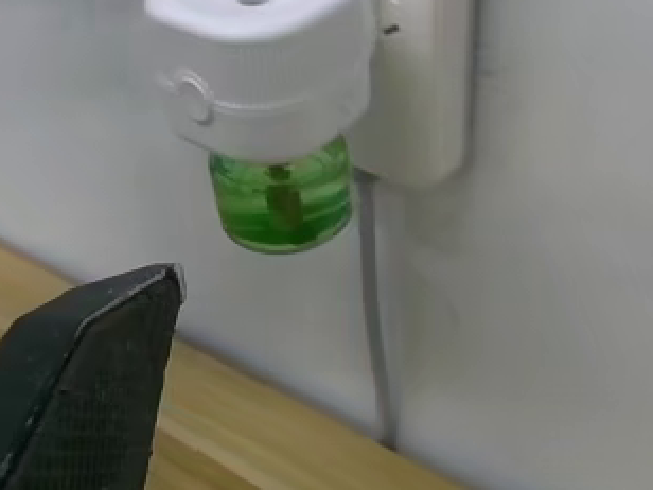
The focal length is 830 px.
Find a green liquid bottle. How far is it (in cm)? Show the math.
Location: (289, 206)
Edges: (218, 209), (350, 191)
Span in pixels = √((350 - 218)² + (209 - 191)²) = 133 px
Actual span ≈ 4.3 cm
Distance = focal length · actual span / span in pixels = 830 · 4.3 / 133 = 26.8 cm
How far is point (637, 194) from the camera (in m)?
0.288
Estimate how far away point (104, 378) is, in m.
0.079
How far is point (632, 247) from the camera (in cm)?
30.0
